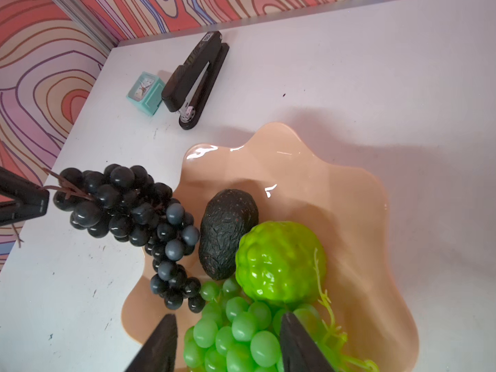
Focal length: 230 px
distance between the dark avocado at pixel (231, 211) and the bumpy lime-green ball at pixel (279, 248)	6.2 cm
estimated width of the black stapler at pixel (185, 95)	6.3 cm
the black stapler at pixel (185, 95) overall length	13.7 cm
farther of the black stapler at pixel (185, 95) and the small teal clock	The small teal clock
the bumpy lime-green ball width estimate	6.9 cm
the dark avocado depth value	21.6 cm
